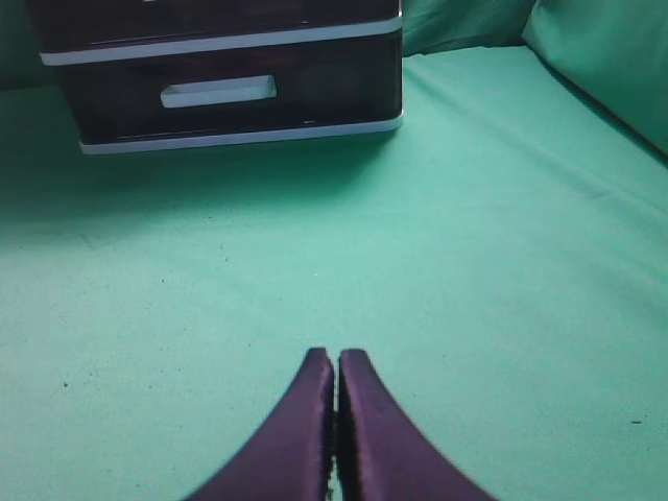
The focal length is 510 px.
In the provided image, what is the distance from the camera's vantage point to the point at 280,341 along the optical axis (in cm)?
29.5

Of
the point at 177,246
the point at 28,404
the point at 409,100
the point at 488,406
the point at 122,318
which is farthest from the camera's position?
the point at 409,100

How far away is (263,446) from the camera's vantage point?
7.6 cm

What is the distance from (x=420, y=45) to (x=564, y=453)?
0.544 m

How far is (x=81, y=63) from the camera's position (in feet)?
1.545

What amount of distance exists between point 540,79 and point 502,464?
16.58 inches

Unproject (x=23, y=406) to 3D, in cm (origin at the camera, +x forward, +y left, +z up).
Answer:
(28.0, 17.0, -9.5)

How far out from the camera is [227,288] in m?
0.337

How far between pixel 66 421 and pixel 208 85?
30.3cm

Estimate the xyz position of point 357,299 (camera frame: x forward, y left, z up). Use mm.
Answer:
(314, -13, -41)

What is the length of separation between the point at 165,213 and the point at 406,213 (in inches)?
7.69

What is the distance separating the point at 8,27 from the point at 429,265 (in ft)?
2.209

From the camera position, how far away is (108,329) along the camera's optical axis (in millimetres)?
320

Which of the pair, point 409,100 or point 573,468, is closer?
point 573,468

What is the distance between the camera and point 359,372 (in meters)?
0.101

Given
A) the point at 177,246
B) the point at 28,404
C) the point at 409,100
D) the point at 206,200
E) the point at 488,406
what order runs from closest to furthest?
1. the point at 488,406
2. the point at 28,404
3. the point at 177,246
4. the point at 206,200
5. the point at 409,100

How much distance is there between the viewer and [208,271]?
353mm

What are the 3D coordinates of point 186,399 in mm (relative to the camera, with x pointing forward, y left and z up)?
(272, 79, -88)

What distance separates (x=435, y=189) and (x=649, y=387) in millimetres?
199

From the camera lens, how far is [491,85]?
535 mm

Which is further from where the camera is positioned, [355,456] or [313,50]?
[313,50]

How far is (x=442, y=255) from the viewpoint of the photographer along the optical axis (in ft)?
1.103

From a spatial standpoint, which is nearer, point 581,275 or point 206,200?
point 581,275
